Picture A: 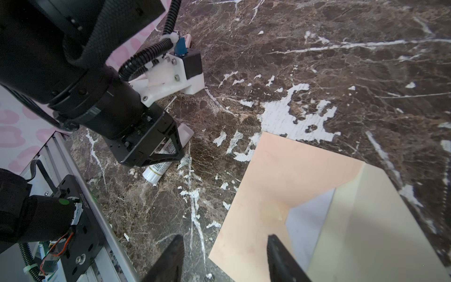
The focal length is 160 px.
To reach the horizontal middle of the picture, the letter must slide left.
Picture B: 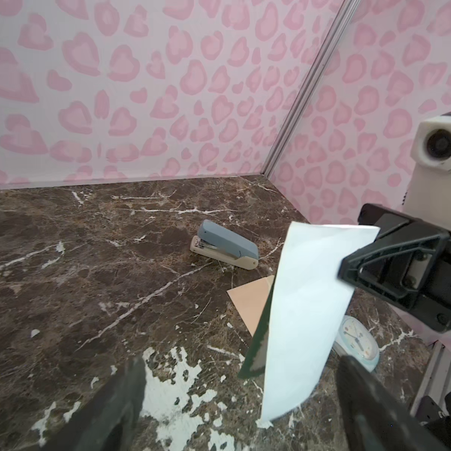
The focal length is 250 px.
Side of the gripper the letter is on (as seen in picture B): right
